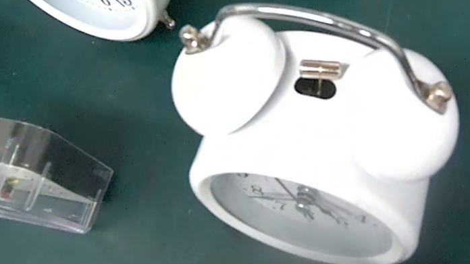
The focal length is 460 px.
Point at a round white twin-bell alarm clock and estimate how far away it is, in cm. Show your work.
Location: (324, 115)
Opposite edges: (172, 87), (433, 174)
Size in the image = √((433 − 172)² + (174 − 87)²) = 275 px
Physical size ≈ 7.9 cm
Distance = focal length × physical size / size in the image = 460 × 7.9 / 275 = 13.2 cm
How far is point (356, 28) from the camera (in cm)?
13.3
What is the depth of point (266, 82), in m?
0.131
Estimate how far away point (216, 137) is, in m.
0.137
